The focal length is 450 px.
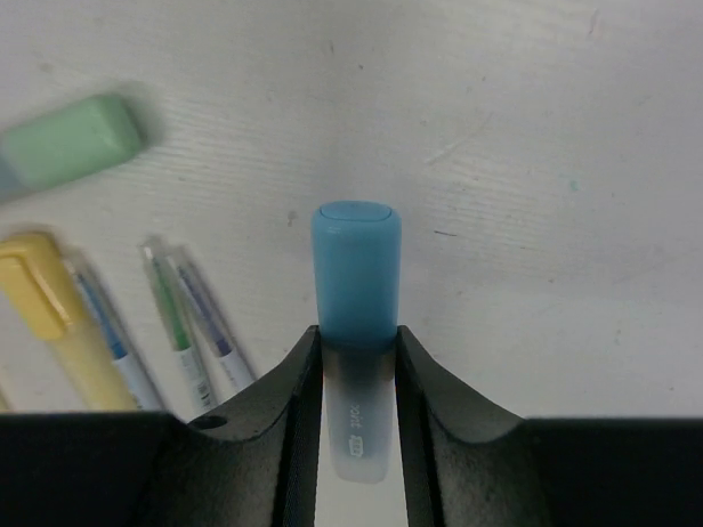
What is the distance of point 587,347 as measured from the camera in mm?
206

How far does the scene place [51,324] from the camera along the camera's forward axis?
195 mm

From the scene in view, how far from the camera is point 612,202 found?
0.567 feet

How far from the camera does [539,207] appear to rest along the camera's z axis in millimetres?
175

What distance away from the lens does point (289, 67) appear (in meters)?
0.157

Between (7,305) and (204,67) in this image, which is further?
(7,305)

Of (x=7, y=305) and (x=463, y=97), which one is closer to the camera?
(x=463, y=97)

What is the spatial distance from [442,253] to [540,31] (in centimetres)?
8.7

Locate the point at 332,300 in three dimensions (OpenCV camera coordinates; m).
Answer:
(-0.005, 0.011, 0.128)

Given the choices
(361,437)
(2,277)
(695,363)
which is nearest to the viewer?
(361,437)

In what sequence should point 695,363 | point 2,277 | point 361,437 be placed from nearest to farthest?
1. point 361,437
2. point 2,277
3. point 695,363

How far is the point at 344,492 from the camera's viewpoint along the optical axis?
26.4 cm

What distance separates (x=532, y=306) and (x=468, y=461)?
16.8cm

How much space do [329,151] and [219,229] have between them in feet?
0.187

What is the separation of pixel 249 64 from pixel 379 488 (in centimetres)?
23.4

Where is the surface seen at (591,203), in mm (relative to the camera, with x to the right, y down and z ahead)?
(95, -24, 174)

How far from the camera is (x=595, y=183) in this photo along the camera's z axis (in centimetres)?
17.0

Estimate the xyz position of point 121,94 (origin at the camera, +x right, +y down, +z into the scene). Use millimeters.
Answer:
(-83, -61, 164)

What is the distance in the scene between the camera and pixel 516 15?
0.146 meters

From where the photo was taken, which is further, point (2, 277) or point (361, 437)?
point (2, 277)

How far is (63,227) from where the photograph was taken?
0.627 ft

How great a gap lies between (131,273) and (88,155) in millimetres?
57

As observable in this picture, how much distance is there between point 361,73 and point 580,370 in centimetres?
16.9
